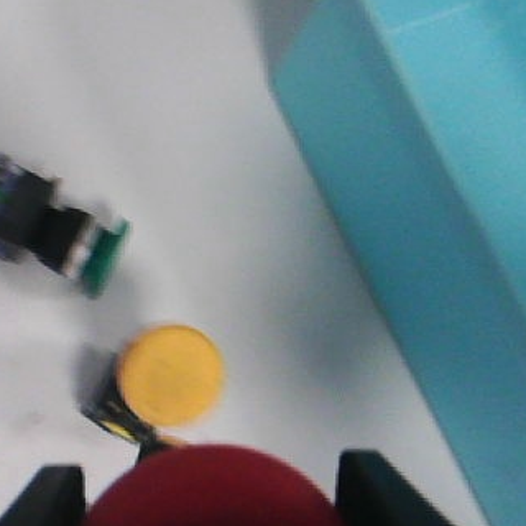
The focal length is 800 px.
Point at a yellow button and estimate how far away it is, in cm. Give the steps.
Pixel: (171, 367)
Opposite edges: (117, 375), (222, 375)
Size in the image = 222 - 117 = 105 px
Physical size ≈ 3.8 cm
Distance = focal length · physical size / size in the image = 800 · 3.8 / 105 = 29.0 cm
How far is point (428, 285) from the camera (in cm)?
36.6
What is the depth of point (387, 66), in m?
0.329
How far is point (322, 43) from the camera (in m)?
0.363
